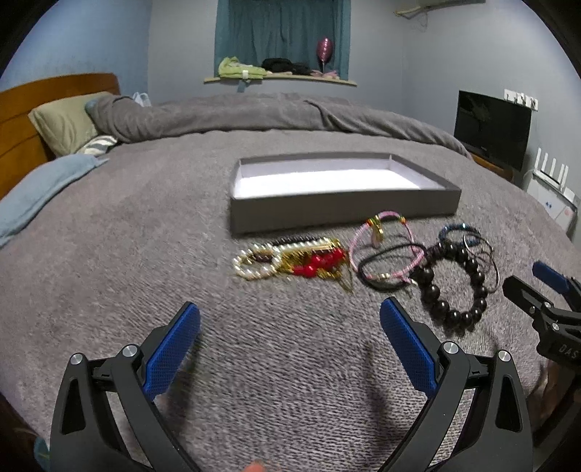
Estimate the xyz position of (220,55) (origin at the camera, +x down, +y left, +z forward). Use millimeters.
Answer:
(-1923, 732, 1654)

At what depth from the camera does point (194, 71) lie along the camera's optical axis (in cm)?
164.2

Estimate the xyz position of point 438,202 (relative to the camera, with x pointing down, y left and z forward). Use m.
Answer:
(-0.047, -0.183, 0.231)

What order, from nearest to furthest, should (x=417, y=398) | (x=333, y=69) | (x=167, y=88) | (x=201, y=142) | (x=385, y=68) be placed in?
(x=417, y=398) < (x=201, y=142) < (x=167, y=88) < (x=385, y=68) < (x=333, y=69)

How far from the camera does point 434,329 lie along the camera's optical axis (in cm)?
13.0

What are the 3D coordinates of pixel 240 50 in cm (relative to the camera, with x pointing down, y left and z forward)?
(-224.6, 59.5, 189.0)

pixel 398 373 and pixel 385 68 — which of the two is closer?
pixel 398 373

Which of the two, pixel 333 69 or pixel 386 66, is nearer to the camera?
pixel 386 66

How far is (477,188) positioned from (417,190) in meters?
0.321

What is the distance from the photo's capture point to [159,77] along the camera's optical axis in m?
1.553

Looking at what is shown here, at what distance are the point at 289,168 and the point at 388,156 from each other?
19.7 centimetres

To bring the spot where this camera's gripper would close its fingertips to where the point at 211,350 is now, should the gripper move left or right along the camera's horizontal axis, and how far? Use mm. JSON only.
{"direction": "left", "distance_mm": 45}

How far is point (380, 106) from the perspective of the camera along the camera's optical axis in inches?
82.67

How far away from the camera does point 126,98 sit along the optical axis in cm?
78.0

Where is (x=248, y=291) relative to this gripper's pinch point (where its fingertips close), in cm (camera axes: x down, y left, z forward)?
(-0.1, 2.7, 1.3)

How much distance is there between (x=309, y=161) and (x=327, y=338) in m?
0.312

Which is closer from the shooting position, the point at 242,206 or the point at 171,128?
the point at 242,206

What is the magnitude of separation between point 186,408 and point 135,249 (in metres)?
0.150

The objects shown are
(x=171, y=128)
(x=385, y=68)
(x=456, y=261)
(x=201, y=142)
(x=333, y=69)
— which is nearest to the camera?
(x=456, y=261)

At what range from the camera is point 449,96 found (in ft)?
4.250

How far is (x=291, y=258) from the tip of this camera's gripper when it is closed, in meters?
0.047

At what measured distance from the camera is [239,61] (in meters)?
1.963

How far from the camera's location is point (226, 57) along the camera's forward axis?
68.83 inches

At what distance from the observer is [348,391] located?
104mm

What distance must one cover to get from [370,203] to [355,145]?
0.474m

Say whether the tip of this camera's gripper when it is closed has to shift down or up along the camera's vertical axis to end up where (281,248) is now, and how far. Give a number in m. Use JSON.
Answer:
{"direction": "up", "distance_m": 0.028}

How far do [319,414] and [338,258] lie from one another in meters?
0.105
